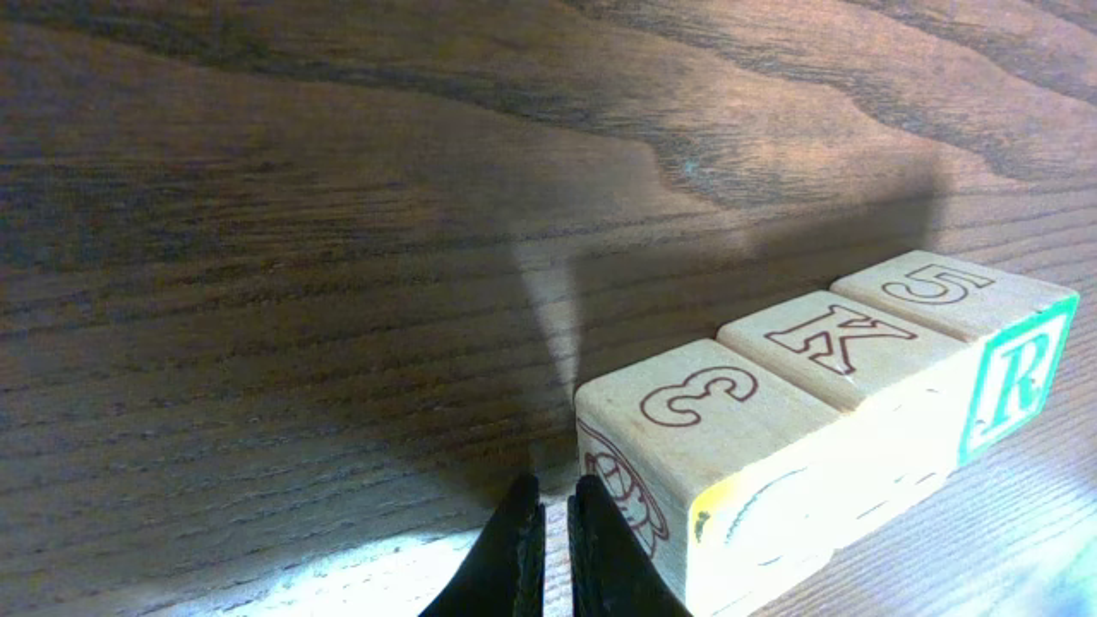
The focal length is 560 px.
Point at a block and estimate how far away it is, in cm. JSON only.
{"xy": [996, 309], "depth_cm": 9.9}
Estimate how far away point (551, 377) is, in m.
0.091
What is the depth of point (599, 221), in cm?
8.5
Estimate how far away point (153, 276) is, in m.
0.061
